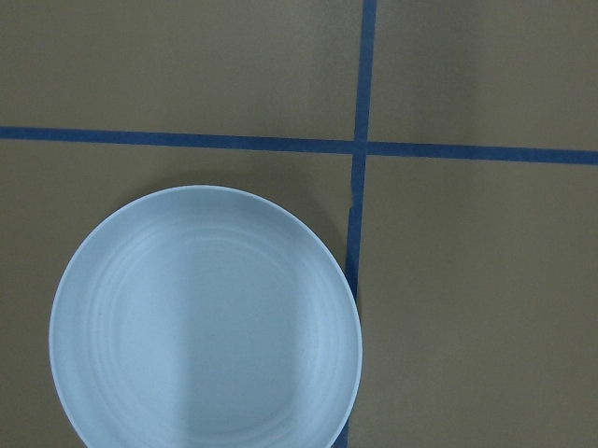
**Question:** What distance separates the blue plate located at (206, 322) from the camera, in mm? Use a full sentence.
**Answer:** From where the picture was taken, the blue plate located at (206, 322) is about 331mm away.

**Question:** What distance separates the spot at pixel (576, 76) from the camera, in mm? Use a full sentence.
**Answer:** From where the picture was taken, the spot at pixel (576, 76) is about 310mm away.

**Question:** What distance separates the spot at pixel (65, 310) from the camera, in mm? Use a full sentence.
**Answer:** From where the picture was taken, the spot at pixel (65, 310) is about 319mm away.

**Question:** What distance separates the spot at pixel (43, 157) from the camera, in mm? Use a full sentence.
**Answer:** From where the picture was taken, the spot at pixel (43, 157) is about 345mm away.

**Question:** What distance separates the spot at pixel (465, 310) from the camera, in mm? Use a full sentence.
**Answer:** From where the picture was taken, the spot at pixel (465, 310) is about 318mm away.

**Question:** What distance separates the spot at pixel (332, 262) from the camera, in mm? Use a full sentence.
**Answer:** From where the picture was taken, the spot at pixel (332, 262) is about 297mm away.

